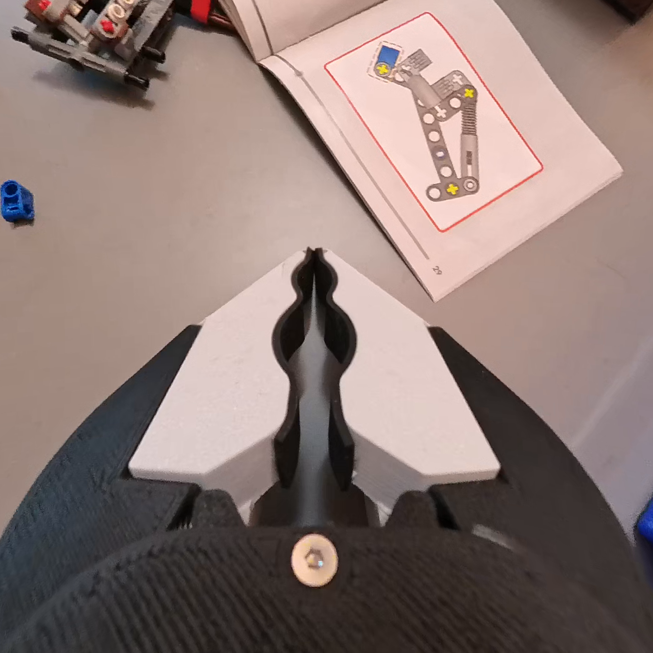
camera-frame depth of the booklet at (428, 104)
15.9 centimetres
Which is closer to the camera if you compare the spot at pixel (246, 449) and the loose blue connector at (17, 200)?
the spot at pixel (246, 449)
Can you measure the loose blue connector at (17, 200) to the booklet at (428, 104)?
17.2 centimetres
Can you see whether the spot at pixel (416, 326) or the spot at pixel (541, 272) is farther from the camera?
the spot at pixel (541, 272)
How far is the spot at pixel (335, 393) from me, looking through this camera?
7.9 centimetres
